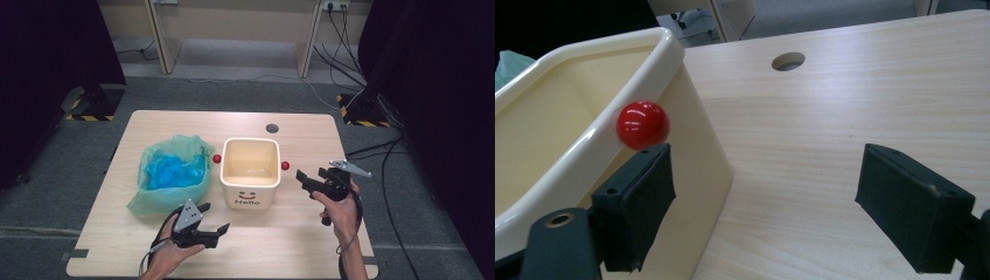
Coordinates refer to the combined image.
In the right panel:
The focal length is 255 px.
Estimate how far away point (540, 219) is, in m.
0.061
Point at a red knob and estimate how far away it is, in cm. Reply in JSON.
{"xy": [642, 125], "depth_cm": 11.9}
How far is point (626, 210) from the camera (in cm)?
6.4
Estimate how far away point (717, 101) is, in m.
0.362
